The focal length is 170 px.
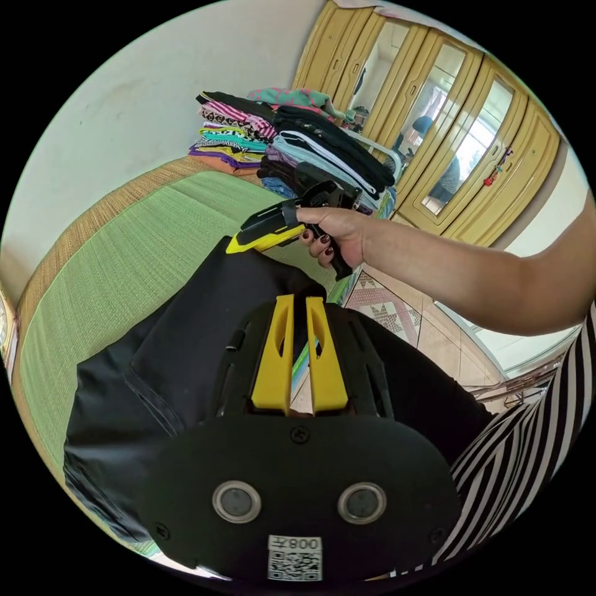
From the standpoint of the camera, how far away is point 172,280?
0.285 metres

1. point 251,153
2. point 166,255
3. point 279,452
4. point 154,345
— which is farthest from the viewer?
point 251,153

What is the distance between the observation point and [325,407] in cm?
6.1

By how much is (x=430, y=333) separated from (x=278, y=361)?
1542 millimetres

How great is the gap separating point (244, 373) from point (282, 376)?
17 mm

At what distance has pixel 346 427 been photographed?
1.89 inches

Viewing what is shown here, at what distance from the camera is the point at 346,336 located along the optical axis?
0.296 ft

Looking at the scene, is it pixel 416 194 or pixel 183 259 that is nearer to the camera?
pixel 183 259

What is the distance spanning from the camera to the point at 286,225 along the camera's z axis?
20.9 centimetres

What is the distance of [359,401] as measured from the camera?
0.061 metres

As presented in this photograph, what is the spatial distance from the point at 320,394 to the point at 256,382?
2.7 cm

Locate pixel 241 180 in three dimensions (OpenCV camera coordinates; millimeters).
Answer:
(-221, -447, 520)

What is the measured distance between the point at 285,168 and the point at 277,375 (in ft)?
1.994

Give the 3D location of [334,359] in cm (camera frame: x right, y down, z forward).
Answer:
(1.5, 2.6, 7.8)

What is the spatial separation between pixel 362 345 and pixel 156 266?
411 mm

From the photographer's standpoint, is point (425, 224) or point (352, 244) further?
point (425, 224)

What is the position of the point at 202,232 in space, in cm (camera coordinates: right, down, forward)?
(-24.2, -17.2, 36.0)

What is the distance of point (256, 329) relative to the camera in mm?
93

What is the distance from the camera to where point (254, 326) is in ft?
0.313

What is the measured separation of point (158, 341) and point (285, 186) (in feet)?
1.829

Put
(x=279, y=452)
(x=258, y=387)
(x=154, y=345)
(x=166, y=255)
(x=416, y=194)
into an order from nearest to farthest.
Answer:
(x=279, y=452)
(x=258, y=387)
(x=154, y=345)
(x=166, y=255)
(x=416, y=194)

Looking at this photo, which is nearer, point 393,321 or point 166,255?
point 166,255

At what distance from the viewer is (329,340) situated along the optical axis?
0.088 meters
